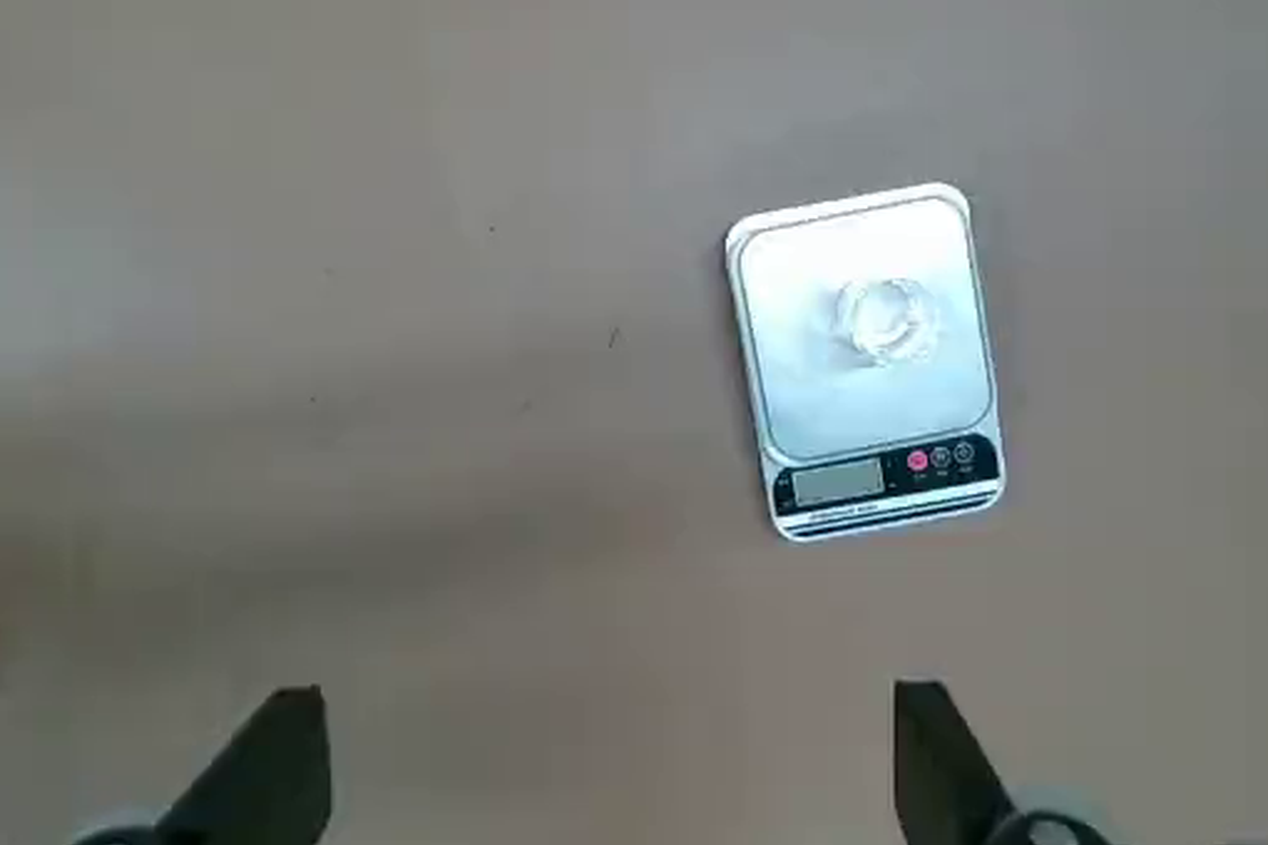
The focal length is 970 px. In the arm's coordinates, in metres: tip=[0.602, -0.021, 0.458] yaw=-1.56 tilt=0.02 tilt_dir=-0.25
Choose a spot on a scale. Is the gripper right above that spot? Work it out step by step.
Scale: at (859, 304)
Where the gripper would land: (658, 367)
Gap right in the image: about 0.118 m
Gap up in the image: about 0.041 m
Image right, in the arm's axes = (cos(yaw), sin(yaw)) = (cos(-1.56), sin(-1.56)) = (0.011, -1.000)
Image up, in the arm's axes = (-sin(yaw), cos(yaw)) = (1.000, 0.011)
Move = gap right * image right + gap up * image up = 0.118 * (0.011, -1.000) + 0.041 * (1.000, 0.011) = (0.042, -0.118) m
New position = tip + move = (0.602, -0.021) + (0.042, -0.118) = (0.644, -0.139) m
Length of the move = sqrt(0.042^2 + (-0.118)^2) = 0.125 m
Lined up (within 0.02 m)? 0.125 >= 0.02, so no
